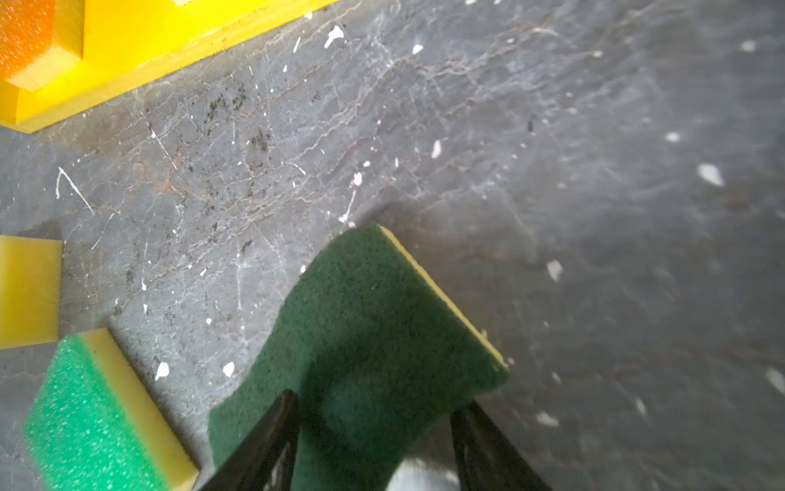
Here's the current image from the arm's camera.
After releasing the scourer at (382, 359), which way in the camera image should the wrist move to get to the orange sponge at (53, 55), left or right? Answer: Left.
Which direction, left or right, in the image should the orange sponge be carried to place it onto the scourer? Answer: Right.
Suppose a sound pulse were emitted from the camera. Which would it hit later, the scourer or the orange sponge? Answer: The orange sponge.
